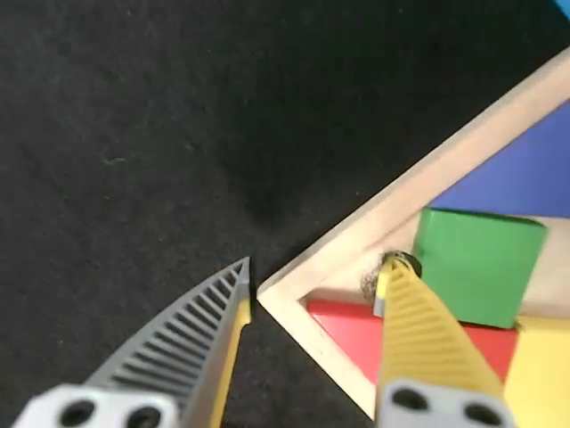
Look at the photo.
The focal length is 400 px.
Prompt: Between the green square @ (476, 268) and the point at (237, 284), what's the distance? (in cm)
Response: 7.4 cm.

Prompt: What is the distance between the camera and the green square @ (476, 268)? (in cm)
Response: 12.5 cm.

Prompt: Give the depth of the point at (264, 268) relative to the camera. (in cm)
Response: 14.1 cm.

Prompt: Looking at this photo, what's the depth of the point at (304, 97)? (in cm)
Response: 12.3 cm.

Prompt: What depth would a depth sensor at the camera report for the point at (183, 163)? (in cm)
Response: 12.9 cm.

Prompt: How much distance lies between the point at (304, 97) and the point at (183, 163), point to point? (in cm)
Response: 4.3 cm.

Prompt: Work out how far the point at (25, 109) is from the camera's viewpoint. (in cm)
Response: 12.6 cm.

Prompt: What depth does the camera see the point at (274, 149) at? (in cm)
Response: 12.8 cm.

